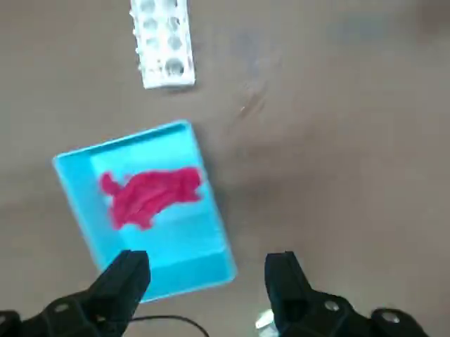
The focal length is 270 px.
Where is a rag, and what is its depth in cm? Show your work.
Position in the image: (152, 193)
Edge pixels: (112, 202), (199, 196)
Apparent size = √((199 − 112)² + (202 − 196)²) = 87 px
True size ≈ 18.1 cm
Distance = focal length × true size ÷ apparent size = 270 × 18.1 ÷ 87 = 56.2 cm
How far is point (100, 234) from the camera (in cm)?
52.7
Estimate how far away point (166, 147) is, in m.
0.561
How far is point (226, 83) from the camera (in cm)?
53.3
